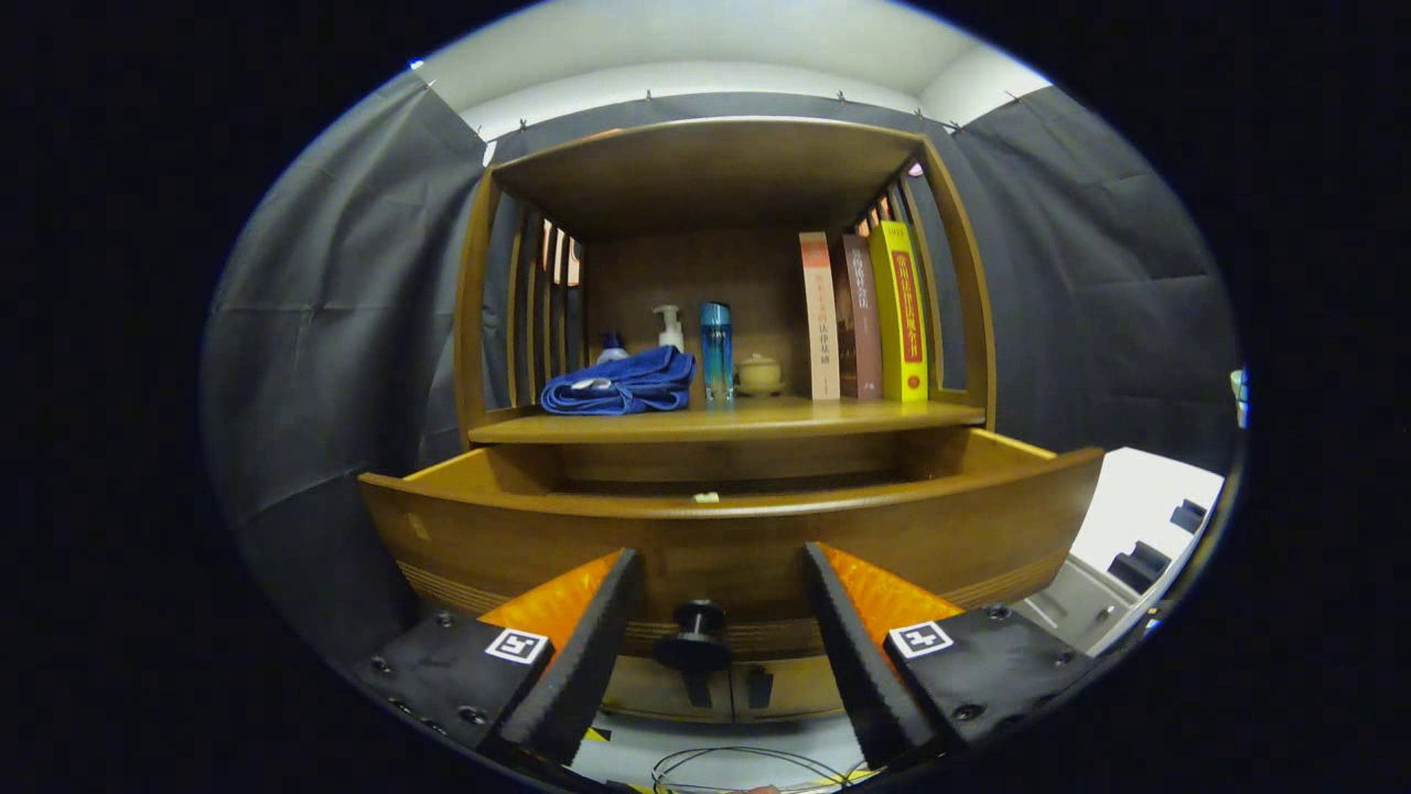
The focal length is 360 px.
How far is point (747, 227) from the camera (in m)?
0.63
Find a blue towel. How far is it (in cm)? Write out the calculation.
Position in the image: (639, 384)
Edge pixels: (544, 388), (693, 376)
Apparent size = sqrt((693 - 544)**2 + (388 - 376)**2) = 149 px
True size ~ 19.8 cm
Distance = focal length * true size / apparent size = 360 * 19.8 / 149 = 47.8 cm
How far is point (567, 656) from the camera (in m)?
0.07
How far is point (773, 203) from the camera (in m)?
0.53
